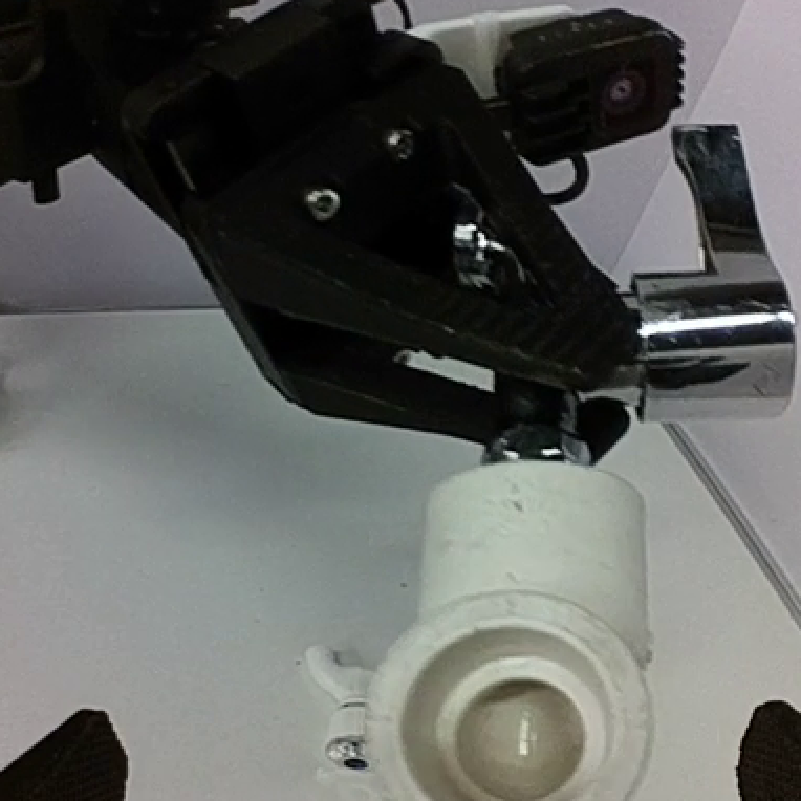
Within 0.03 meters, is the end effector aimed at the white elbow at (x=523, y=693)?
Yes.

